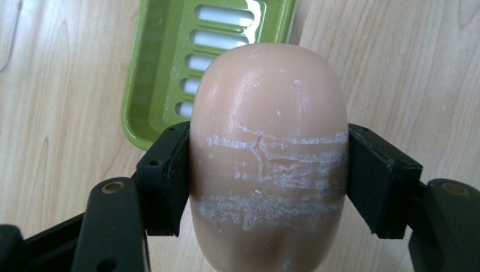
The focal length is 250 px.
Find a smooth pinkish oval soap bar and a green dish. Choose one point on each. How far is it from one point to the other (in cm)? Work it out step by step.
Smooth pinkish oval soap bar: pixel (268, 128), depth ≈ 7.1 cm
Green dish: pixel (189, 30), depth ≈ 17.0 cm
Difference across the image ≈ 8.4 cm
Depth difference = 17.0 - 7.1 = 9.9 cm
Straight-line distance = sqrt(difference across the image^2 + depth difference^2) = sqrt(8.4^2 + 9.9^2) = 13.0 cm
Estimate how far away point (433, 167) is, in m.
0.161
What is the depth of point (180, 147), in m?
0.078
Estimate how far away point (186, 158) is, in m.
0.083
